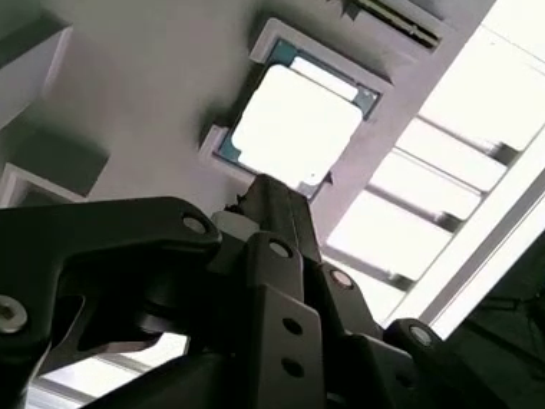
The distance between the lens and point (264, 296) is 10.1cm.
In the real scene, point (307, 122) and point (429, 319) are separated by 13.9cm, point to point.
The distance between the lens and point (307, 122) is 23.2cm.
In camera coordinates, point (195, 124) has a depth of 24.8cm.
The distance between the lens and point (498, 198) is 27.5cm.
